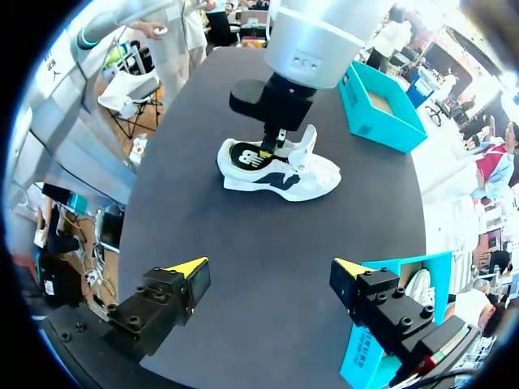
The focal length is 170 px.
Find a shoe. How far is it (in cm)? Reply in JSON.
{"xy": [302, 176], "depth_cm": 35.0}
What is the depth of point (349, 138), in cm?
49.8
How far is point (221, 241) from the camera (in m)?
0.362
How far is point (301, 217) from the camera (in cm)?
39.9
